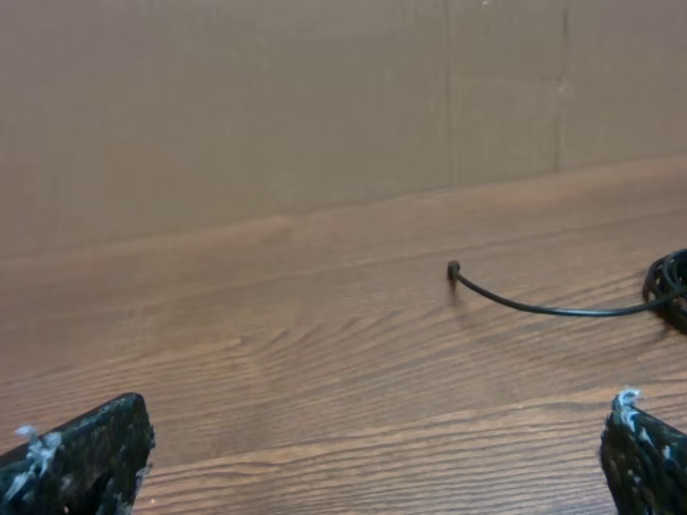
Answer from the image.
pixel <430, 464> z distance from camera (inches) = 10.6
distant one of pixel <103, 487>, pixel <168, 30> = pixel <168, 30>
depth offset pixel <558, 69> relative to pixel <546, 478> (inches) = 12.2
camera range to pixel <527, 190> (inches) = 22.5
depth at pixel <598, 268> (inches) = 16.0
3D distance between pixel <527, 190> and pixel <103, 487> (inches) = 22.5
